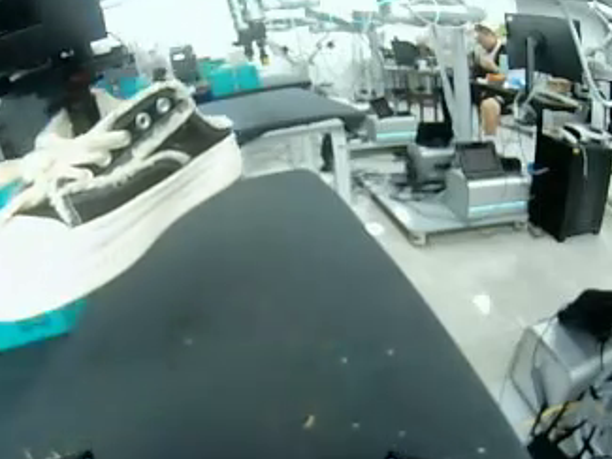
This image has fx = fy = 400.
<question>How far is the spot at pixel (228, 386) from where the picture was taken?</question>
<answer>Depth: 0.326 m.</answer>
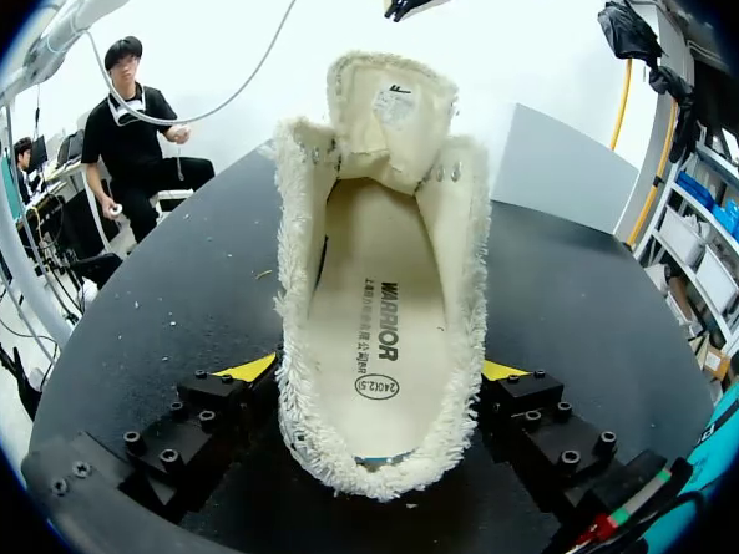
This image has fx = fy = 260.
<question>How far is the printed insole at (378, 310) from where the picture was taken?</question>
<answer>Depth: 0.126 m.</answer>
